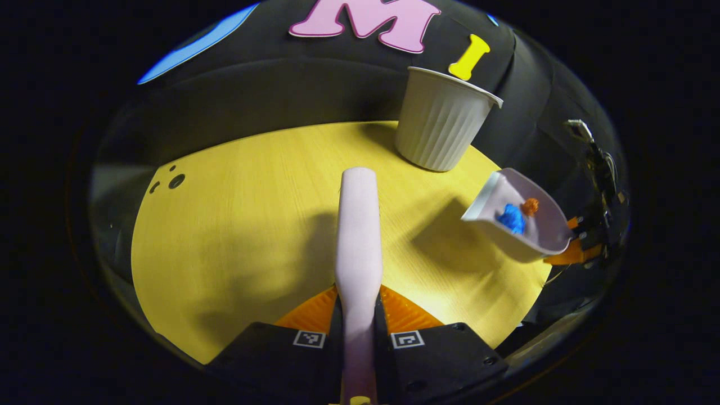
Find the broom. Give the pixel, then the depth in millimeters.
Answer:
(358,236), 128 millimeters

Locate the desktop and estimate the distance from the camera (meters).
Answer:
(236,224), 0.218 meters

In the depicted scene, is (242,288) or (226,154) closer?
(242,288)

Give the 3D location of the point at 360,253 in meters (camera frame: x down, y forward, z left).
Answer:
(0.037, 0.119, -0.001)

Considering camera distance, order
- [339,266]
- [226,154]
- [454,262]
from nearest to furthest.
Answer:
[339,266], [454,262], [226,154]

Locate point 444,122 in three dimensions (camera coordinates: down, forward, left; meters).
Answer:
(-0.165, 0.257, -0.149)

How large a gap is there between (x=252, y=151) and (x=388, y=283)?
391 mm

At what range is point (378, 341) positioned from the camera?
2.71 inches

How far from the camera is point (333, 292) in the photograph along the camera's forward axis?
0.405 feet

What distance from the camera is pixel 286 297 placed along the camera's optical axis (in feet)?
0.550

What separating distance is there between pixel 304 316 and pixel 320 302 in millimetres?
22

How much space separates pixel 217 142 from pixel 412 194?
1.647 feet

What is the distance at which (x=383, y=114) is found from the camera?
1.571ft

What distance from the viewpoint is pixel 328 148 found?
374 mm

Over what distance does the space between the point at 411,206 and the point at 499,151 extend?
80.4cm

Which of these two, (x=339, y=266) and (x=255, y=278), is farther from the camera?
(x=255, y=278)

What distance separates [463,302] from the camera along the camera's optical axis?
18.6 centimetres

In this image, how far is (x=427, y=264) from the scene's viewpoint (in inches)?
8.82

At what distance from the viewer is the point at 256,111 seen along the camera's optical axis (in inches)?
13.20
